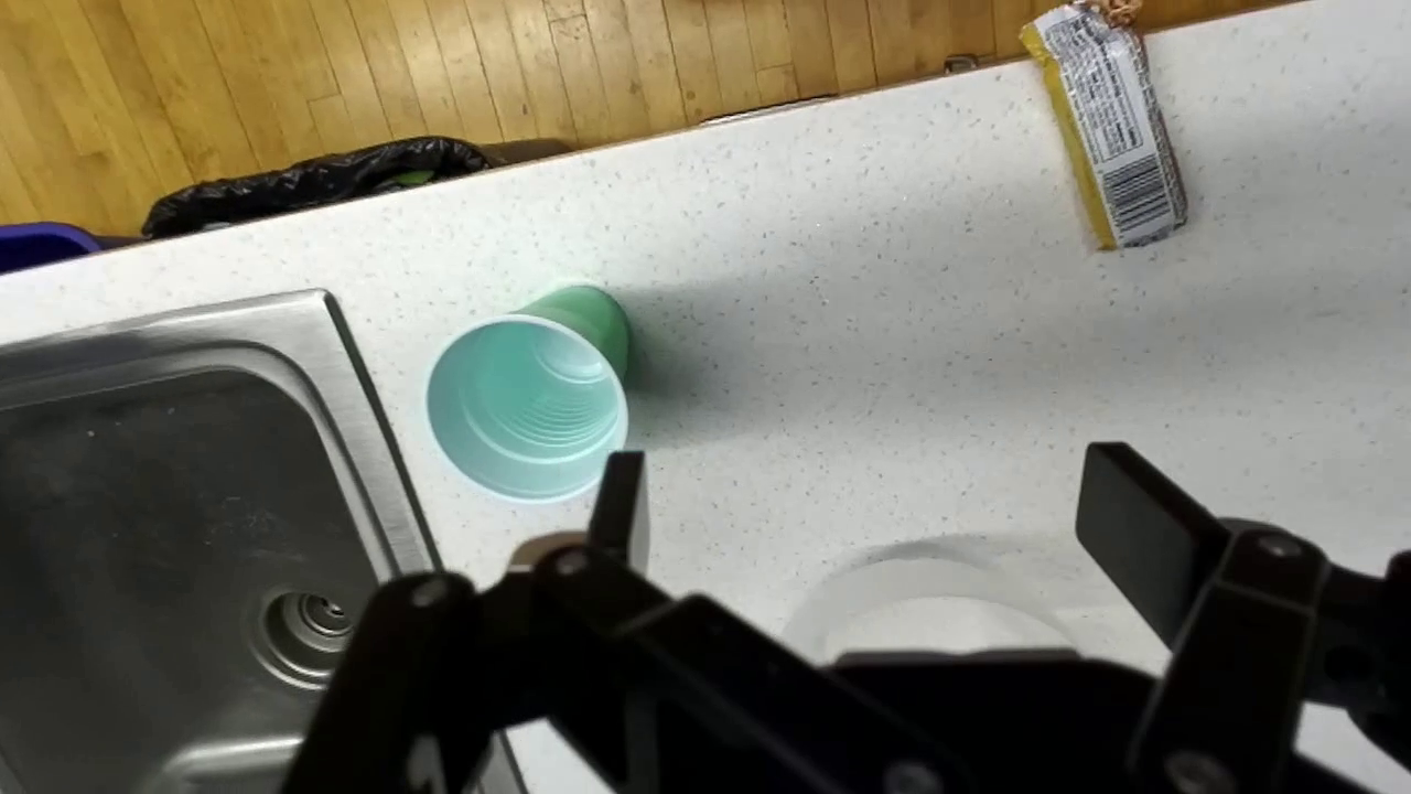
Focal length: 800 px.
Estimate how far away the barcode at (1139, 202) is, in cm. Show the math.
Real size ≈ 3.1 cm
Edges: (1126, 166), (1147, 223)
Size in the image = √((1147 - 1126)² + (223 - 166)²) = 61 px
Distance = focal length × real size / size in the image = 800 × 3.1 / 61 = 40.7 cm
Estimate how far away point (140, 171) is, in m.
1.327
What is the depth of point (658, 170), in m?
0.430
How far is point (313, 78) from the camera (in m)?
1.255
